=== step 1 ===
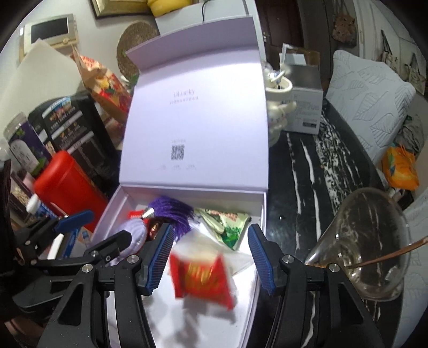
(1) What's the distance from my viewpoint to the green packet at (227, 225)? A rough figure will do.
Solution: around 192 mm
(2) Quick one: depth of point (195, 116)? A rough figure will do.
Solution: around 202 mm
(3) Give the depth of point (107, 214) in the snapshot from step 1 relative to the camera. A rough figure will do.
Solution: around 213 mm
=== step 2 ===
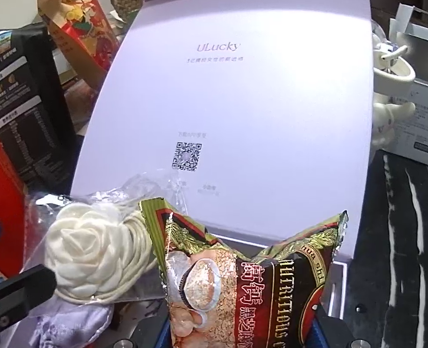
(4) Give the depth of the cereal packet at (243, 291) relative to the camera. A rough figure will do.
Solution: around 79 mm
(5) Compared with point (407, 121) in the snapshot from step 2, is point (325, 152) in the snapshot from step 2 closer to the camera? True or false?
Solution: true
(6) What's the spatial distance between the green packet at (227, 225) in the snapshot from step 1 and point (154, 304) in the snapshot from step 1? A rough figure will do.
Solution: around 143 mm
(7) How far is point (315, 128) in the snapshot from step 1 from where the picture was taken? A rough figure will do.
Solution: around 290 mm
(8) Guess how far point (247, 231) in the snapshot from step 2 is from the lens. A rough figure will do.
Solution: around 149 mm
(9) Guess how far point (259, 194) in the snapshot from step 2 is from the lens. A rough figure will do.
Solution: around 152 mm
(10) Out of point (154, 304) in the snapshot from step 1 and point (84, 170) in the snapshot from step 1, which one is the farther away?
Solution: point (84, 170) in the snapshot from step 1
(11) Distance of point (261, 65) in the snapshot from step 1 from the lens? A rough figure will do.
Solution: around 179 mm
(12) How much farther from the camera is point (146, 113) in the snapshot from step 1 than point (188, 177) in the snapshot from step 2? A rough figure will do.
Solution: 59 mm
